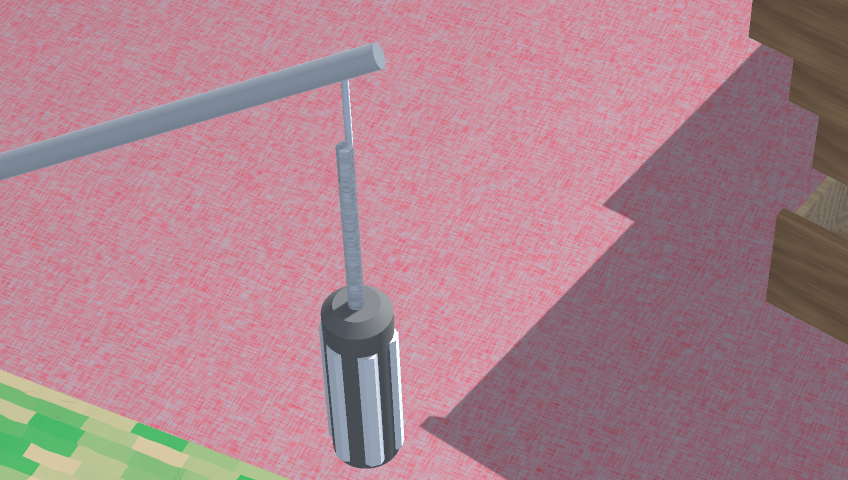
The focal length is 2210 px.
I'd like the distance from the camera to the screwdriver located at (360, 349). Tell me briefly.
1.8 ft.
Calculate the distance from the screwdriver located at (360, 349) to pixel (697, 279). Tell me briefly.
Close to 5.8 ft.
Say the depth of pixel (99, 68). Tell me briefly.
8.3 ft or so.
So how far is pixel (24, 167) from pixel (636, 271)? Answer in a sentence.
It comes to 5.9 ft.
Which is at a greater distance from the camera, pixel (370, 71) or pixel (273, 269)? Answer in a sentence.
Pixel (273, 269) sits farther back.
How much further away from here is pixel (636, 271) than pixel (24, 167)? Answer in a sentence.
I'd say 5.8 ft.
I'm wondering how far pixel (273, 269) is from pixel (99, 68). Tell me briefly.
1.2 ft or so.
